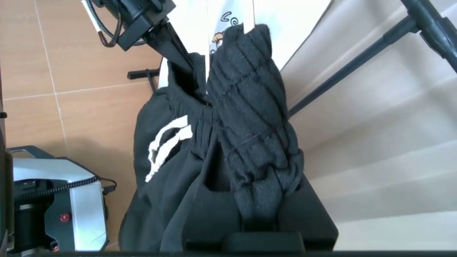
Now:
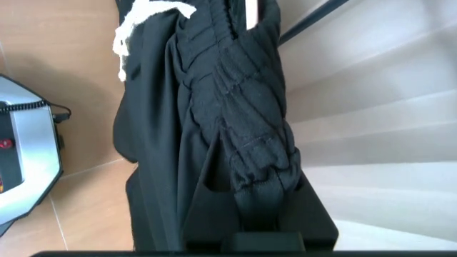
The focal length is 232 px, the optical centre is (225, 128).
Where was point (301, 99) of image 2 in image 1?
[322, 154]
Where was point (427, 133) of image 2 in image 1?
[450, 180]
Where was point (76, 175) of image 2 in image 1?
[118, 244]
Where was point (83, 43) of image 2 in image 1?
[125, 123]
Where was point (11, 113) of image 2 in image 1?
[70, 189]
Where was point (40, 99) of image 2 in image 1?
[93, 175]
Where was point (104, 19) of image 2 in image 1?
[142, 101]
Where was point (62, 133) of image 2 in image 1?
[108, 204]
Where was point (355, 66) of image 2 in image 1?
[365, 122]
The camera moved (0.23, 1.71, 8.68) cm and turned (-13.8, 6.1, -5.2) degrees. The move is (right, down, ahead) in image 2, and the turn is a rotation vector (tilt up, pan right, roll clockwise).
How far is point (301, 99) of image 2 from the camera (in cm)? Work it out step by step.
In image 1: (322, 154)
Lens distortion: small
With the camera's turn undone = (322, 154) rotated by (13.8, -6.1, 5.2) degrees = (294, 105)
Parallax in x = 294 - 301 = -7 px, too small to triangulate
Estimated depth ≈ 82.3 cm
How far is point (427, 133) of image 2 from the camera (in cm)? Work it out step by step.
In image 1: (450, 180)
Lens distortion: too large to triangulate
Estimated depth ≈ 51.5 cm
